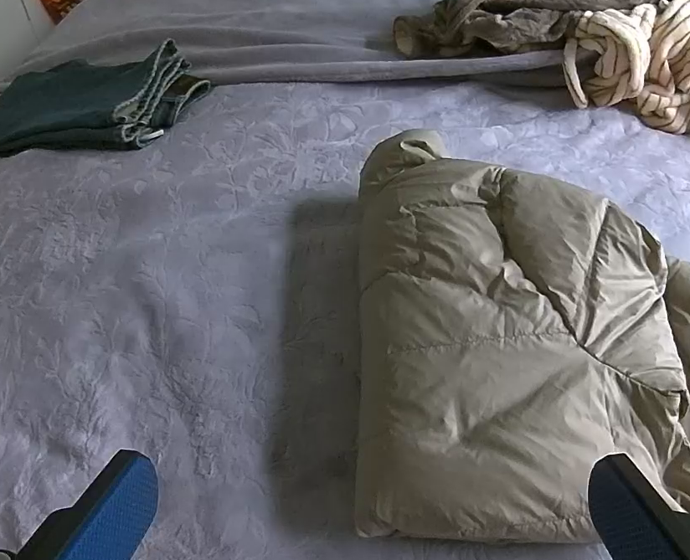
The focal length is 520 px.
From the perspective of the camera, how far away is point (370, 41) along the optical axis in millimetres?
797

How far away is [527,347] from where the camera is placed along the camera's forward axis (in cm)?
32.4

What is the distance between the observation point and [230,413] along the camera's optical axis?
42.3 cm

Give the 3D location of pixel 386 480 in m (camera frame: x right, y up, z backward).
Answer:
(0.025, -0.126, -0.308)

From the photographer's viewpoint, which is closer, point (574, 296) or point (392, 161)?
point (574, 296)

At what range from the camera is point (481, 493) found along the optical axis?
0.278 meters

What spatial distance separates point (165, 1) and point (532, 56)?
0.813 m

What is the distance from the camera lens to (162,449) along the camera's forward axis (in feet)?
1.326

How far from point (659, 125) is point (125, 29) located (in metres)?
0.969

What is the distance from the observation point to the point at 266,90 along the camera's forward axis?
73.9cm

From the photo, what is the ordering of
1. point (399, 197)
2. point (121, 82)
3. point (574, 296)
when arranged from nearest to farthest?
point (574, 296) < point (399, 197) < point (121, 82)

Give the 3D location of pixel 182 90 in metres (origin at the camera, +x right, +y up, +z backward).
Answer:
(-0.250, 0.292, -0.733)

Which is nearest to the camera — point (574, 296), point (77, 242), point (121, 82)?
point (574, 296)

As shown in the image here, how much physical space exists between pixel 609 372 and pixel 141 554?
1.219 feet

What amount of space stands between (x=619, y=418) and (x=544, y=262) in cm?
12.3

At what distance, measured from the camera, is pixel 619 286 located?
0.339 metres

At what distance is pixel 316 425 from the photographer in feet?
1.357

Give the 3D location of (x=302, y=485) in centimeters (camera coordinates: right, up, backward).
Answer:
(-3.4, -16.0, -38.3)

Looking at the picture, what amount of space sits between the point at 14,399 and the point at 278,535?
1.002 feet

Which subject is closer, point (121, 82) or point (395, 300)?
point (395, 300)

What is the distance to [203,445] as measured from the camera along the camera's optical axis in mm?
407

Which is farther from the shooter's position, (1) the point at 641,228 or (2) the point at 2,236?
(2) the point at 2,236

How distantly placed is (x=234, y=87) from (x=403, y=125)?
285mm
